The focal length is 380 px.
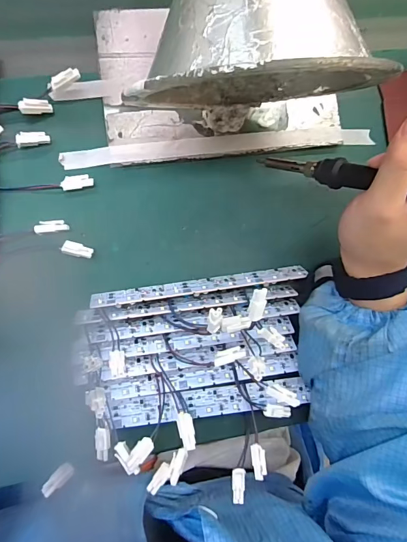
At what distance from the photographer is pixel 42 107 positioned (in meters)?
0.328

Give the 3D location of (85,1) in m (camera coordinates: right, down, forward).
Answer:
(-0.113, -0.257, 0.365)

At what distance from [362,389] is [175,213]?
0.215 m

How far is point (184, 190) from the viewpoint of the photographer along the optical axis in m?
0.348

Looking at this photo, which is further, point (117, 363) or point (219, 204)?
point (219, 204)

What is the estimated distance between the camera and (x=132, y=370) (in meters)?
0.321

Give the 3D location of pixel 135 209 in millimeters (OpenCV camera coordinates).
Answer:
(-60, -55, 342)

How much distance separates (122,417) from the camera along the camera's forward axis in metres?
0.328

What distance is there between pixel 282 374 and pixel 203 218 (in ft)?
0.515

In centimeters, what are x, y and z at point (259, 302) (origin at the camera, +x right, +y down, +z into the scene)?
(4.1, 2.3, 27.9)

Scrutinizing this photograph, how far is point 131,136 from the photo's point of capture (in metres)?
0.343

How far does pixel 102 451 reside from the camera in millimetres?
304

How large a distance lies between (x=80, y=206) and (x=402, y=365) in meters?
0.290

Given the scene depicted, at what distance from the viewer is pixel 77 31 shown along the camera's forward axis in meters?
0.362

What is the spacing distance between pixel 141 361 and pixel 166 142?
19.5cm

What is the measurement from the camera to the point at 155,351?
1.063ft

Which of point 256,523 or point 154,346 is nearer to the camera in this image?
point 154,346

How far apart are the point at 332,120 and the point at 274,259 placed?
14.5 centimetres

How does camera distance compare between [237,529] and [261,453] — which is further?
[237,529]

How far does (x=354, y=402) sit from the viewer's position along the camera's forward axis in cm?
30.3

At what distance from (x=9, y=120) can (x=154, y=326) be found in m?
0.214
